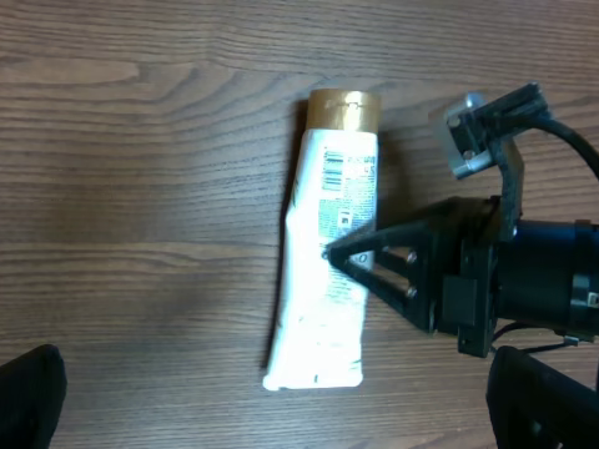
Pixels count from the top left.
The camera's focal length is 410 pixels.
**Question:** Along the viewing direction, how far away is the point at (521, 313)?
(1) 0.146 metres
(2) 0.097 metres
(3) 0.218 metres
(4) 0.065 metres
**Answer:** 3

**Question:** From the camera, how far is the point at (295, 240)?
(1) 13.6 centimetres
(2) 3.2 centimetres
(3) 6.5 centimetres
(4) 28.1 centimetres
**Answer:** 4

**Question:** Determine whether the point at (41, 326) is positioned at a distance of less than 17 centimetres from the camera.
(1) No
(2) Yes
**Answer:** 1

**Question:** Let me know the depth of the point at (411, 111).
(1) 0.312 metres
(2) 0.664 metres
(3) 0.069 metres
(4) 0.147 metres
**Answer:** 1

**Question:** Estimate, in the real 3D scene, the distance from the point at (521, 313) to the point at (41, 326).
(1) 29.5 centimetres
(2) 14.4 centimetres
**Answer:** 1

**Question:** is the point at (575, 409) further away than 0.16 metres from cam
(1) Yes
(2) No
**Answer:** 2

